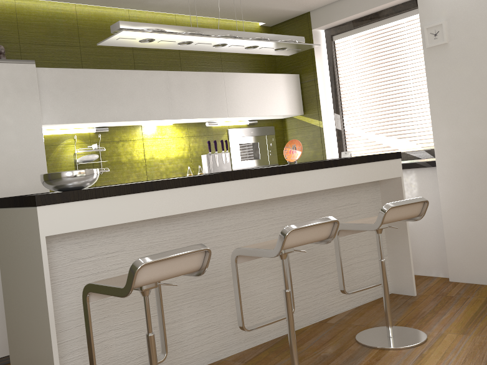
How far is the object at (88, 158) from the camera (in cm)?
459.1
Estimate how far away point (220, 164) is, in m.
5.34
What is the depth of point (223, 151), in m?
5.39
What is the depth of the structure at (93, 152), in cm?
464.8
